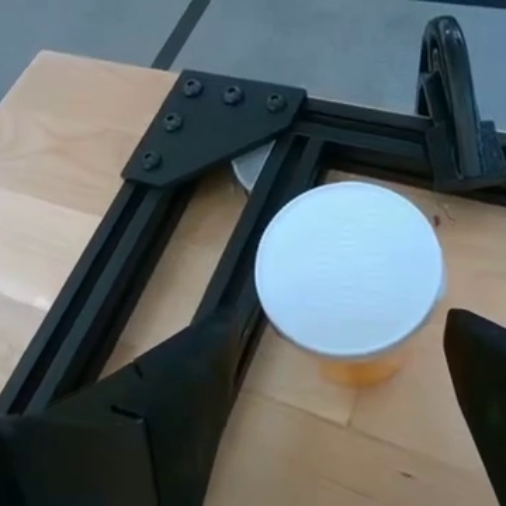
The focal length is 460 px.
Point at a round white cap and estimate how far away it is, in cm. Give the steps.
Pixel: (349, 270)
Edge pixels: (267, 226), (425, 323)
Span in the image = √((425 − 267)² + (323 − 226)²) = 185 px
Actual span ≈ 4.5 cm
Distance = focal length × actual span / span in the image = 460 × 4.5 / 185 = 11.2 cm
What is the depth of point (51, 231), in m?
0.214
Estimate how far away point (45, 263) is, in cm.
20.6
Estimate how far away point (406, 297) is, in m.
0.105
